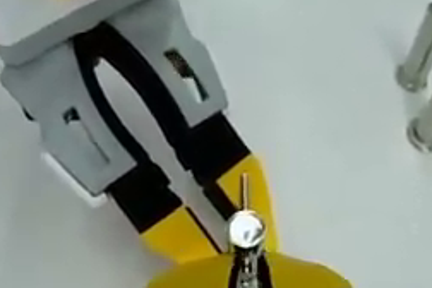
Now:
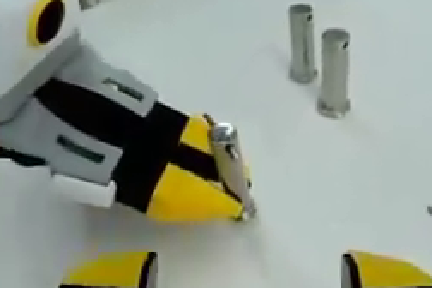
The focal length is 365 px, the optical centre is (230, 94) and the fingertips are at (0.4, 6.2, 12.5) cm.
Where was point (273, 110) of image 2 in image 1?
[363, 112]
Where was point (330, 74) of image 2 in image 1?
out of view
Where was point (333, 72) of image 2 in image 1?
out of view
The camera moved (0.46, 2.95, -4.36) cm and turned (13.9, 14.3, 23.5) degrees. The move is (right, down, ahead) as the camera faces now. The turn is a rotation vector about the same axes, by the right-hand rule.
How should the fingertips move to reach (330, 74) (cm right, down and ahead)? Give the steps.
In image 1: out of view, so can't triangulate
Depth ≈ 25.0 cm
Right of the camera ≈ 7.0 cm
Down from the camera ≈ -1.4 cm
From the fingertips = (right, down, depth) - fingertips = (7.0, -1.4, 25.0) - (0.4, 6.2, 12.5) = (6.6, -7.6, 12.5) cm
Is that point where the fingertips would close? no
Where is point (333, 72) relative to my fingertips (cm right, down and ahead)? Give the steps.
In image 1: out of view, so can't triangulate
Depth ≈ 24.7 cm
Right of the camera ≈ 7.2 cm
Down from the camera ≈ -1.5 cm
From the fingertips = (right, down, depth) - fingertips = (7.2, -1.5, 24.7) - (0.4, 6.2, 12.5) = (6.8, -7.7, 12.2) cm
Is that point where the fingertips would close? no
